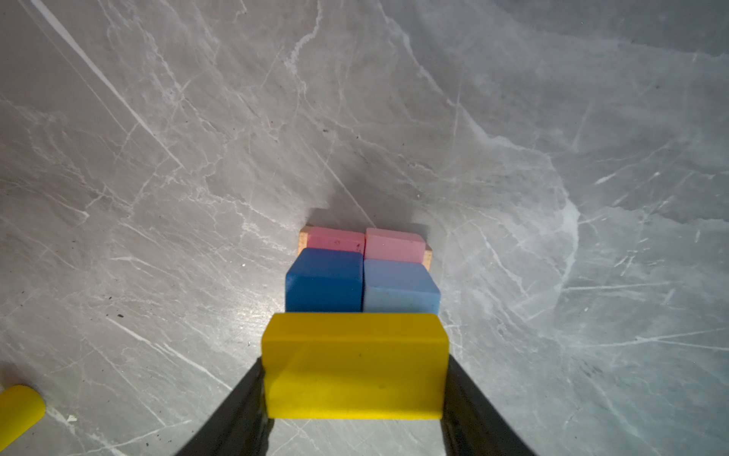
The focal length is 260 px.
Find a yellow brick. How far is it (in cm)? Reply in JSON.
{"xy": [363, 366], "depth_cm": 8.3}
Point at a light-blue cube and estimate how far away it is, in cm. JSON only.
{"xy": [401, 290], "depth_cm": 9.7}
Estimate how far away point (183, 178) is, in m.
0.15
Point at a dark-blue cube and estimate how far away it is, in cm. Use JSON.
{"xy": [325, 273], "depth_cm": 10.0}
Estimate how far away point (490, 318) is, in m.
0.17
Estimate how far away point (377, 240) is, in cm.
12.5
